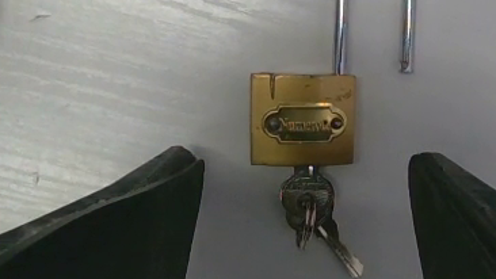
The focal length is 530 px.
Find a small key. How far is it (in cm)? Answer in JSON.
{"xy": [329, 232], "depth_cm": 16.1}
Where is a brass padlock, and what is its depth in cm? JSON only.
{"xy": [302, 114], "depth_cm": 15.2}
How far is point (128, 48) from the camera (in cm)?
15.3
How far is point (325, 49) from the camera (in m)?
0.16
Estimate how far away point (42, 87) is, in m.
0.15
